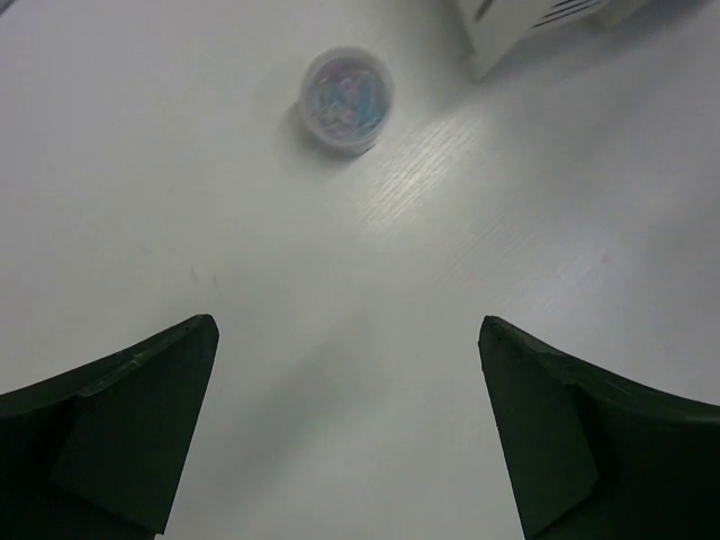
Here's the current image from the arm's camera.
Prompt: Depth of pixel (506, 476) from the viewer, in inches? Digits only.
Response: 14.0

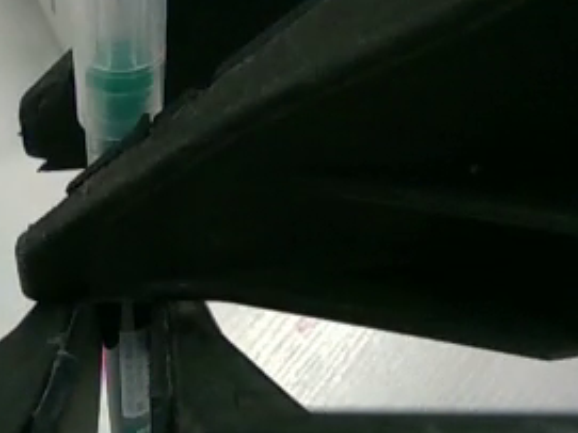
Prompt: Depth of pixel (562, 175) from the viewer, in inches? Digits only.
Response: 3.9

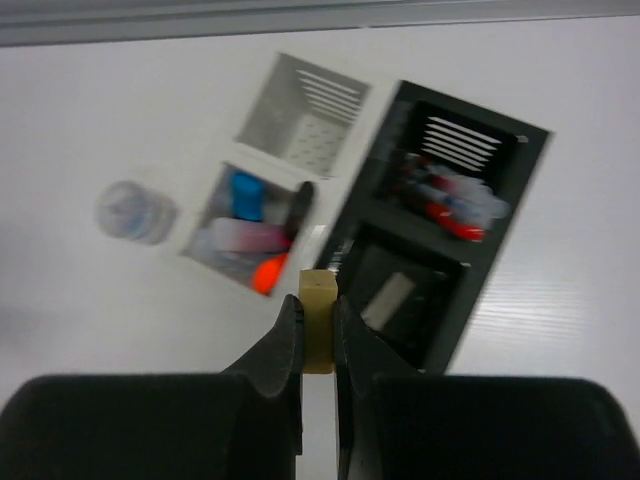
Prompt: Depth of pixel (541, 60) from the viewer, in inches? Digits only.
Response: 15.2

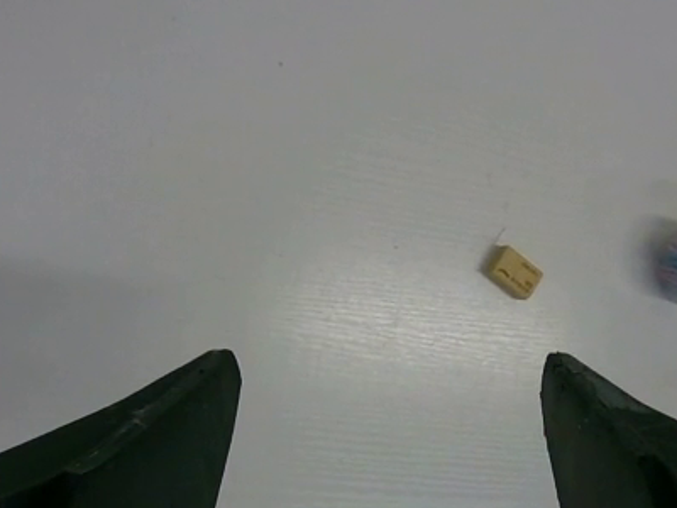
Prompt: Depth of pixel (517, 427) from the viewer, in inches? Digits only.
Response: 16.7

